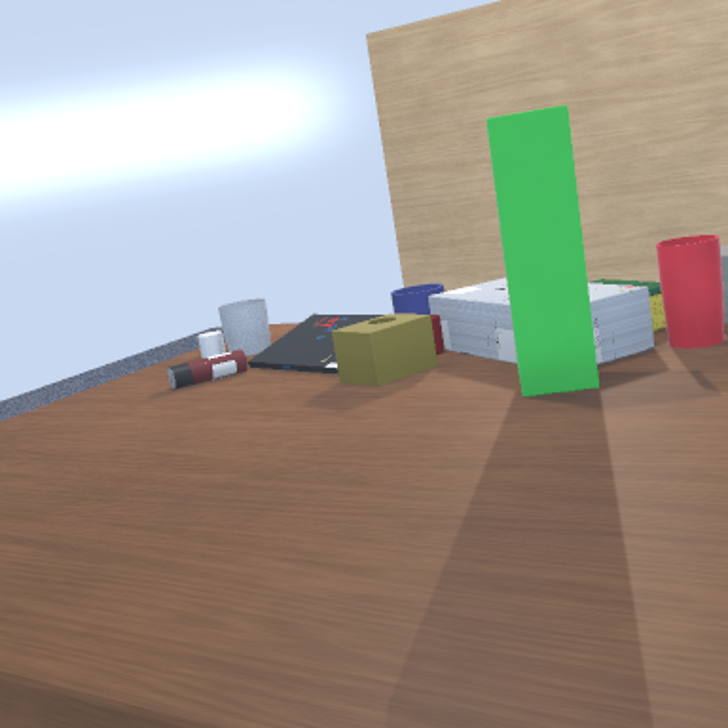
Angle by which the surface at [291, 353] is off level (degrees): 17
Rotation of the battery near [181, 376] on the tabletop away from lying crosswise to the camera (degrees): 28
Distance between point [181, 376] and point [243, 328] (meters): 0.125
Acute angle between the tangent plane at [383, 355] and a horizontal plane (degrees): 89
